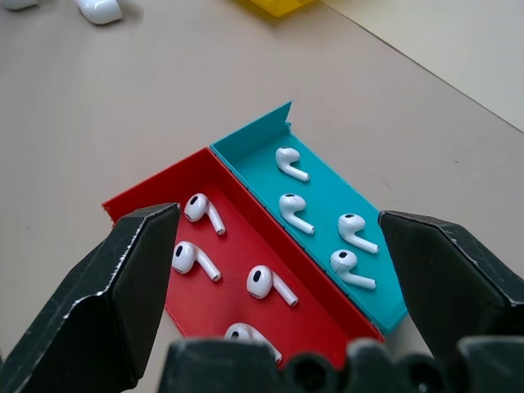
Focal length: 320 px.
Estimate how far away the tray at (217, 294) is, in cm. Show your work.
Real span ~ 7.8 cm
Edge pixels: (180, 329), (285, 232)
Span in the image = sqrt((285 - 180)**2 + (329 - 232)**2) = 143 px
Distance from the camera = focal length * real span / span in the image = 320 * 7.8 / 143 = 17.5 cm
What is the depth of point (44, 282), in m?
0.184
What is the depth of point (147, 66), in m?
0.293
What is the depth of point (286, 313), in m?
0.182
